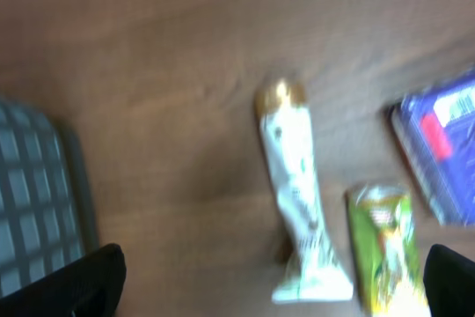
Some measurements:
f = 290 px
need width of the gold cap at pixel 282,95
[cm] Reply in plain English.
A gripper closing on the gold cap at pixel 282,95 needs an opening of about 2.3 centimetres.

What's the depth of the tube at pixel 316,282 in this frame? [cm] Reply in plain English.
Measured from the camera, the tube at pixel 316,282 is 25.6 centimetres away.

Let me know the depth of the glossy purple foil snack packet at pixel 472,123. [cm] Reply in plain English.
Seen from the camera, the glossy purple foil snack packet at pixel 472,123 lies at a depth of 22.7 centimetres.

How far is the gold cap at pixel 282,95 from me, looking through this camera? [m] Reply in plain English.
From the viewpoint of this photo, the gold cap at pixel 282,95 is 0.253 metres away.

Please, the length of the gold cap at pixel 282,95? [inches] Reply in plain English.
The longest visible dimension of the gold cap at pixel 282,95 is 1.8 inches.

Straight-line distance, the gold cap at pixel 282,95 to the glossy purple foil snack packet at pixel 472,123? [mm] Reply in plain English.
The Euclidean distance from the gold cap at pixel 282,95 to the glossy purple foil snack packet at pixel 472,123 measures 156 millimetres.

